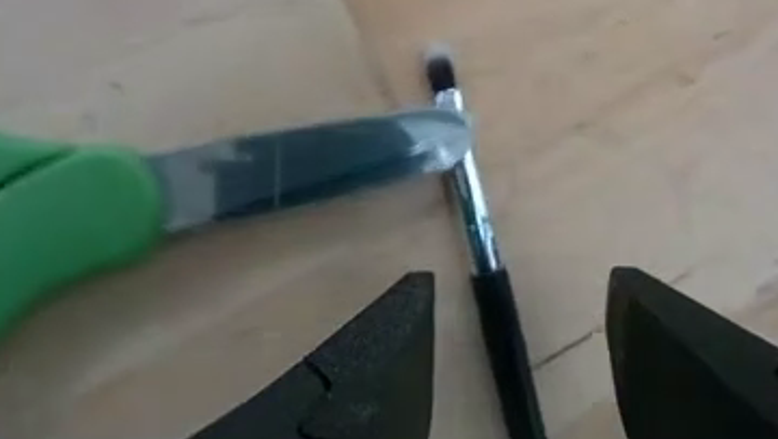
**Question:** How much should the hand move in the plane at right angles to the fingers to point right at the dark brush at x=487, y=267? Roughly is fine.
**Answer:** left: 6 mm; up: 1 mm

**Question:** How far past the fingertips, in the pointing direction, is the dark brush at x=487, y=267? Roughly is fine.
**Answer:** 8 mm

